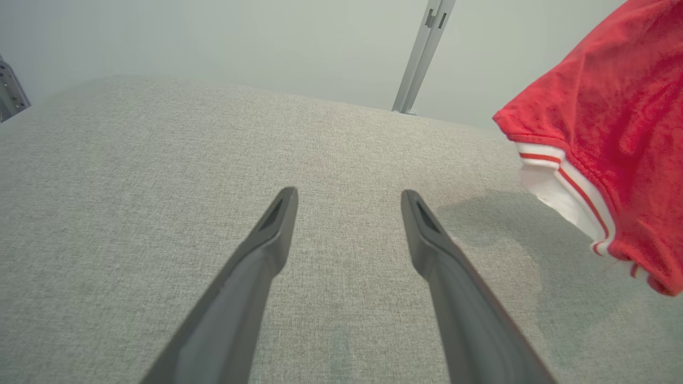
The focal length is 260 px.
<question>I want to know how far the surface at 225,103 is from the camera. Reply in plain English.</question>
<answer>Looking through the camera, the surface at 225,103 is about 32.1 centimetres away.</answer>
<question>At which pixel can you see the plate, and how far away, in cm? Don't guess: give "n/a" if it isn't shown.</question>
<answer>n/a</answer>
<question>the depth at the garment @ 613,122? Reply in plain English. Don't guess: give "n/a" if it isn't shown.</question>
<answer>From the look of it, the garment @ 613,122 is 15.6 centimetres from the camera.</answer>
